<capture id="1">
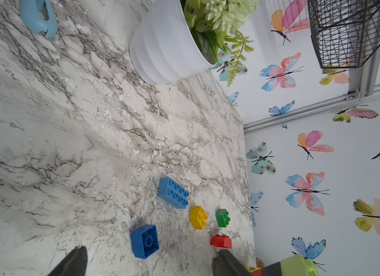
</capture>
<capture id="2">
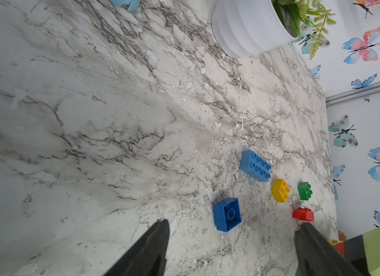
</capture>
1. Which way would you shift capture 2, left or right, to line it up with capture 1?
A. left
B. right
A.
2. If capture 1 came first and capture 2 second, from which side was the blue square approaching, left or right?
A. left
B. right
A.
